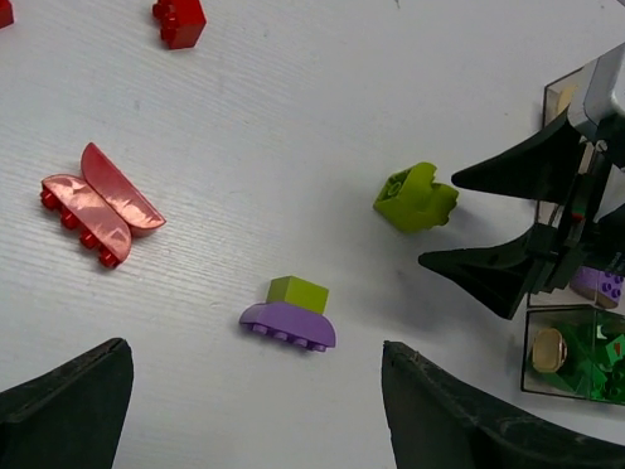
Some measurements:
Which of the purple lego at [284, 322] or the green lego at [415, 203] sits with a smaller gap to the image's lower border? The purple lego.
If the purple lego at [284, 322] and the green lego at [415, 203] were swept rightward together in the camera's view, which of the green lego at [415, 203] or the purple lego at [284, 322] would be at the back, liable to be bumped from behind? The purple lego.
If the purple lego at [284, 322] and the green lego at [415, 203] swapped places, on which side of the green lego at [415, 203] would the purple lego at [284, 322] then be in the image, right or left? Right.
